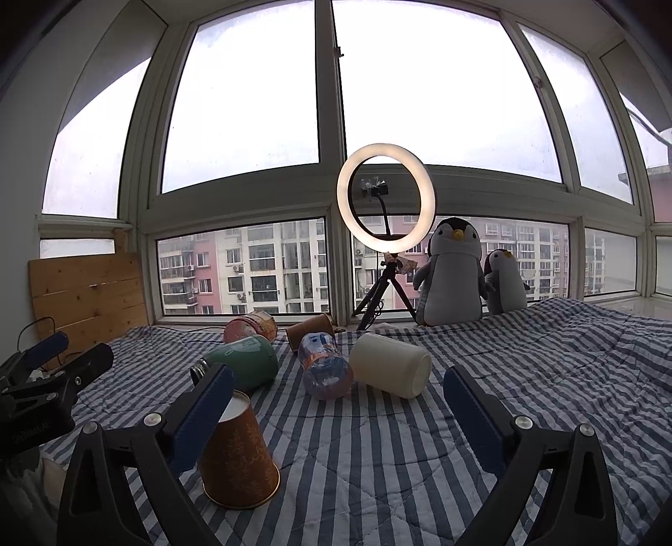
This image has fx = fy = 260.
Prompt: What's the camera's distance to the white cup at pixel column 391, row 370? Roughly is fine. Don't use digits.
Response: Thirty-one centimetres.

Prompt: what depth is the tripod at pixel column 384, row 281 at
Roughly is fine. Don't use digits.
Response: Sixty-two centimetres.

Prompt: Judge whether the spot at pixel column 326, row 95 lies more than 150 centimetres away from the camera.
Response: No.

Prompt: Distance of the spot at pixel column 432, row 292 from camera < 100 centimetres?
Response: Yes.

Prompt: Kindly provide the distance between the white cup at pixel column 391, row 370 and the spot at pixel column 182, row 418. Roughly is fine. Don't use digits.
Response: Twenty-eight centimetres.

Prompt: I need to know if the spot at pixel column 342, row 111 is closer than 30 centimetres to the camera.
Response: No.

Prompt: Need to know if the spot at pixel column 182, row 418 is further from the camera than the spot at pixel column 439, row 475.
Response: No.

